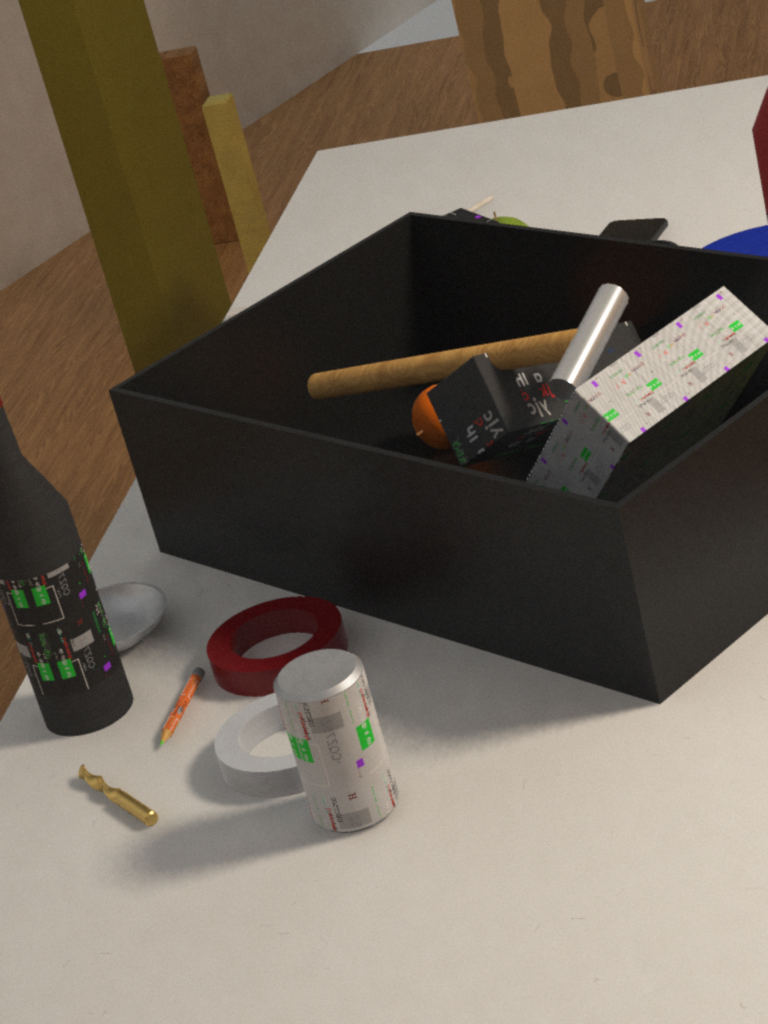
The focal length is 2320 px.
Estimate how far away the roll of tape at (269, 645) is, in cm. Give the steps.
Actual span ≈ 11.8 cm
Endpoints: (213, 674), (339, 611)
Span in the image = √((339 - 213)² + (674 - 611)²) = 141 px
Depth = focal length · actual span / span in the image = 2320 · 11.8 / 141 = 194.2 cm
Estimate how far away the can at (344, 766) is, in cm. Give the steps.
Actual span ≈ 13.4 cm
Endpoints: (310, 652), (363, 829)
Span in the image = √((363 - 310)² + (829 - 652)²) = 185 px
Depth = focal length · actual span / span in the image = 2320 · 13.4 / 185 = 168.0 cm
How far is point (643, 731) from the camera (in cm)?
171.7
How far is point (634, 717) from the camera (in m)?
1.736
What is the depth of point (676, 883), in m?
1.551
